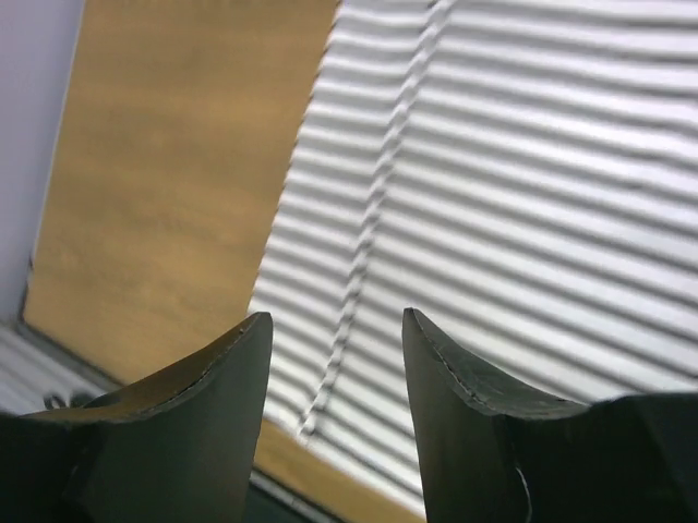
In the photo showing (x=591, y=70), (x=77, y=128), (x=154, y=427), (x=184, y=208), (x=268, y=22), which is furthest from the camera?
(x=77, y=128)

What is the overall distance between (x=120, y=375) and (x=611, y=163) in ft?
1.52

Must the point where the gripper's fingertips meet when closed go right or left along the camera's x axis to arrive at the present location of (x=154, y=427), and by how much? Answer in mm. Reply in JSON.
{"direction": "left", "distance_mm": 23}

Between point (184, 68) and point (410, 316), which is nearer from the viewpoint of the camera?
point (410, 316)

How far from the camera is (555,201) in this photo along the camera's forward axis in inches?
10.57

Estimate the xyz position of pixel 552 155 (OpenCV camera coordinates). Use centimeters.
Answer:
(12.7, -6.9, 27.0)

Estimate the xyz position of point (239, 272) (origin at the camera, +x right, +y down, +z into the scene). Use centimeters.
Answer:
(-9.7, 0.7, 37.3)

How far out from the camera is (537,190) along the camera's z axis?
27.3cm

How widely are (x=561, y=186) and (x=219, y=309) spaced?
0.938 feet

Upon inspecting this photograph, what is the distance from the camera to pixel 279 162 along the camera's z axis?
0.36 metres

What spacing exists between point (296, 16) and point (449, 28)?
0.439 feet

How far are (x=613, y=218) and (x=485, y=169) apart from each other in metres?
0.08

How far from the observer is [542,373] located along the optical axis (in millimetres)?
269

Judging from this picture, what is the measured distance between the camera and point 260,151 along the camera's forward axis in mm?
366

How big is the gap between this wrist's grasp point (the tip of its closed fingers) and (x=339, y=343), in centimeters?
18.6

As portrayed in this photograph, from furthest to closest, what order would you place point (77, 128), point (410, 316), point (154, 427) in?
point (77, 128) > point (410, 316) > point (154, 427)

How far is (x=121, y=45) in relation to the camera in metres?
0.45

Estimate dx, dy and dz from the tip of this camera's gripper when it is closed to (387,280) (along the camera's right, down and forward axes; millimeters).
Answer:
(32, -8, 165)

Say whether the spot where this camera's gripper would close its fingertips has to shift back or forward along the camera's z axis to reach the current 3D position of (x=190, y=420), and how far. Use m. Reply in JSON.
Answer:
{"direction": "back", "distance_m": 0.076}

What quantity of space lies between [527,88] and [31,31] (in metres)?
0.55

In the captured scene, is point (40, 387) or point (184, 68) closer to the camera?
point (184, 68)

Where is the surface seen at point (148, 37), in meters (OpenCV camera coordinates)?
(-0.205, -0.230, 0.431)

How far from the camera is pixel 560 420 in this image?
0.136 feet

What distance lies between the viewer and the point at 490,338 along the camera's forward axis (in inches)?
11.15

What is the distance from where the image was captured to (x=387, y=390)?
1.025 ft

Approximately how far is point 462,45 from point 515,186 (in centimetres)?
10.7
